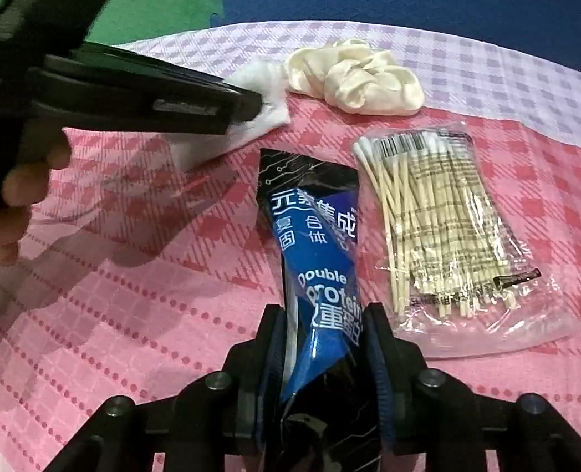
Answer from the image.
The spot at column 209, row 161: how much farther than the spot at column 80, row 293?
1.9 inches.
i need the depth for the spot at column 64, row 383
4.9 inches.
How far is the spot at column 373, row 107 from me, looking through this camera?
7.8 inches.
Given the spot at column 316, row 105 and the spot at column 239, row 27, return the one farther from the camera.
The spot at column 239, row 27.
